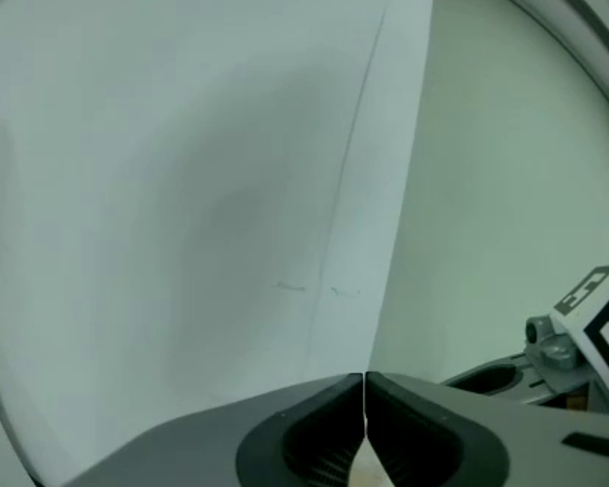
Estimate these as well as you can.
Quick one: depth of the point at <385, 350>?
434 mm, roughly.

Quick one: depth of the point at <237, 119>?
308 mm, roughly.

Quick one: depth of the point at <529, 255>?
444 mm, roughly.

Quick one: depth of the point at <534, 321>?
103 mm, roughly.

